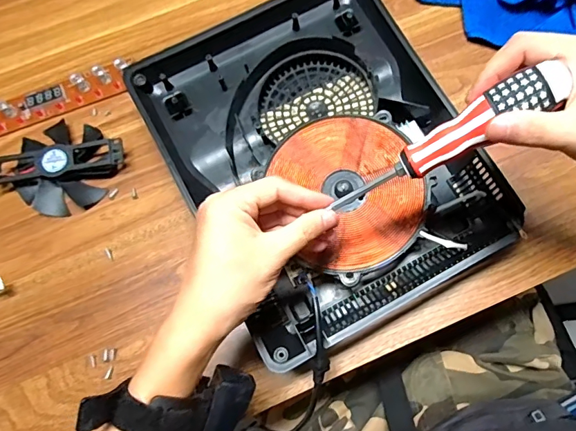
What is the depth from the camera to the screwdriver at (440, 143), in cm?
30.0
